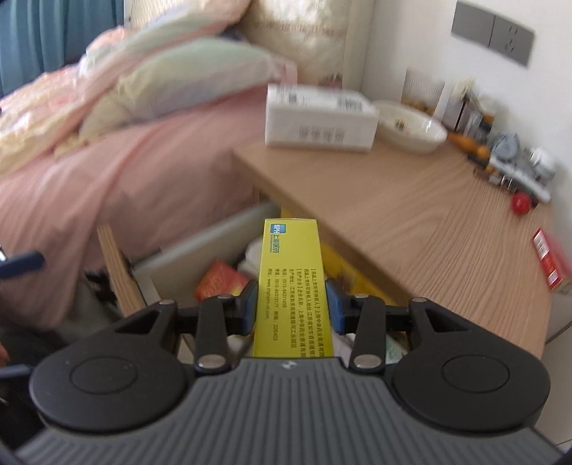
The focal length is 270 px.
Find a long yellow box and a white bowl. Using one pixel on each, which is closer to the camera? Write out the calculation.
Long yellow box: at (290, 272), depth ~ 12.9 cm
White bowl: at (410, 126), depth ~ 40.1 cm
Comparison: 12.9 < 40.1
Closer to the camera: long yellow box
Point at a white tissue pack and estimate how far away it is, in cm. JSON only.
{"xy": [319, 121], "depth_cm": 29.1}
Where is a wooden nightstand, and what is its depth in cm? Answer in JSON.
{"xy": [410, 214], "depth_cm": 24.5}
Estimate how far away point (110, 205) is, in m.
0.303
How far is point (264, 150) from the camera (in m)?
0.307
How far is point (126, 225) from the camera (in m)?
0.328
